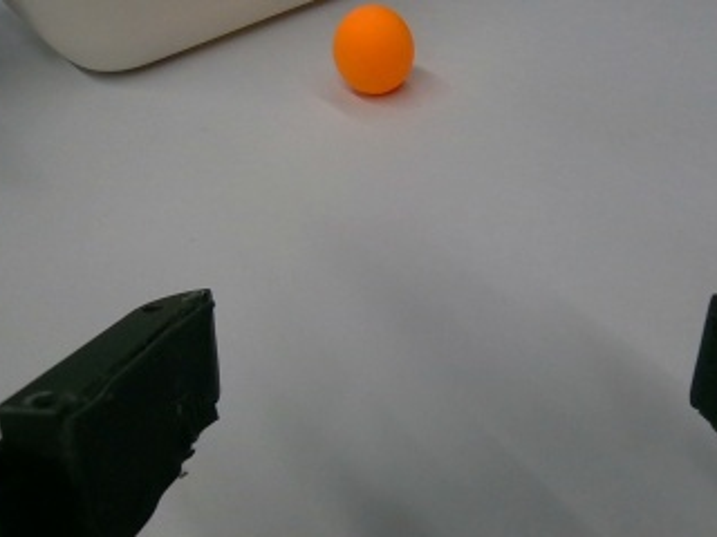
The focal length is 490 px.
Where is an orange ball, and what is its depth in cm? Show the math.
Location: (375, 50)
Edge pixels: (334, 49), (413, 49)
Size in the image = 413 − 334 = 79 px
Actual size ≈ 3.7 cm
Distance = focal length × actual size ÷ size in the image = 490 × 3.7 ÷ 79 = 22.9 cm
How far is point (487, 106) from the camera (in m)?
0.238
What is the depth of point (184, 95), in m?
0.255
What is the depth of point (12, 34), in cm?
30.7
